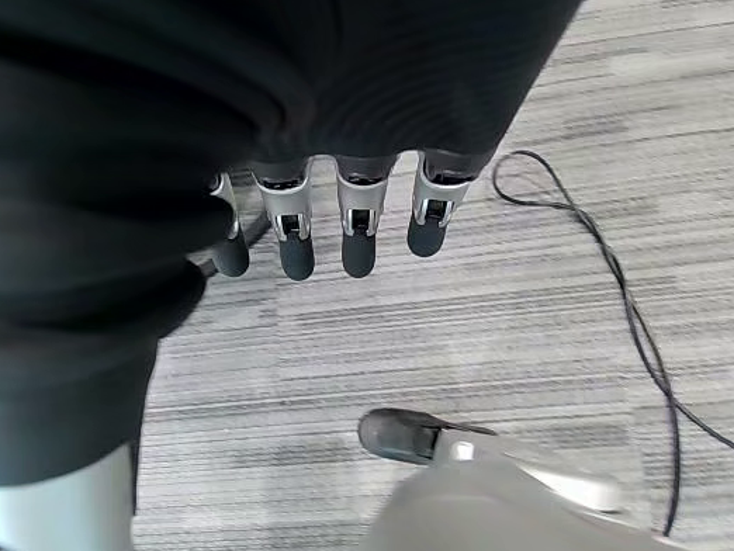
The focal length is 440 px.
**Question:** Estimate the camera's range to the surface at 146,45. Reply in plain English.
**Answer:** Around 0.045 m.

**Question:** For this image, determine the depth of the surface at 287,458. Reply in plain English.
**Answer:** It's roughly 0.602 m from the lens.

**Question:** Could you estimate how far the surface at 565,335 is from the camera? Reply in plain English.
**Answer:** Roughly 0.615 m from the viewpoint.

**Question:** What is the depth value of the surface at 709,345? Reply in plain English.
**Answer:** It's about 0.615 m away.

